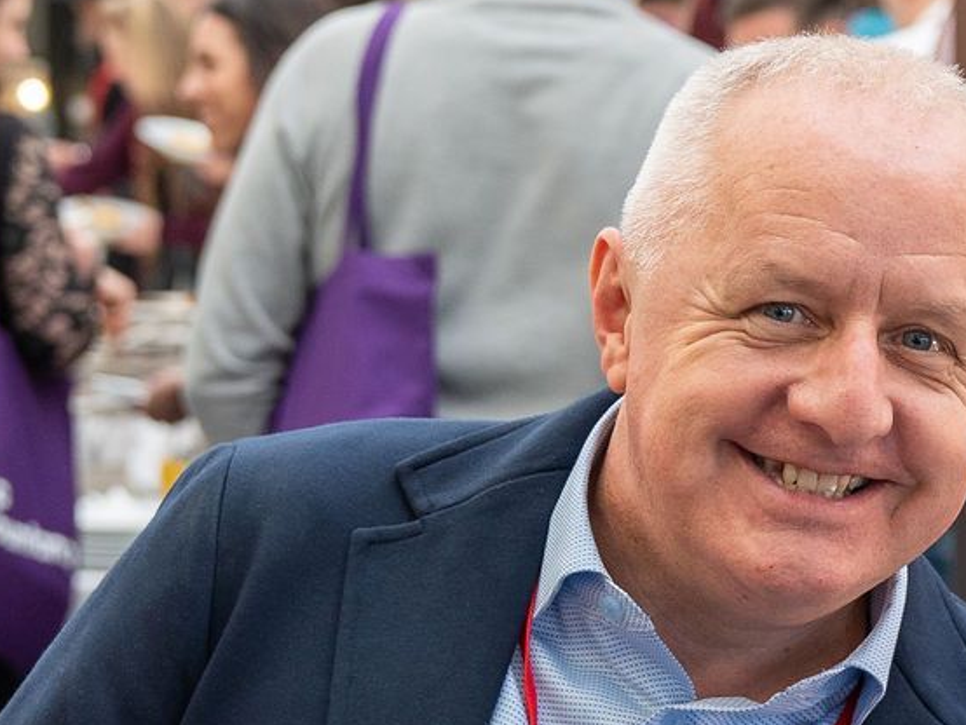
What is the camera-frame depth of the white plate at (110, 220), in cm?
608.2
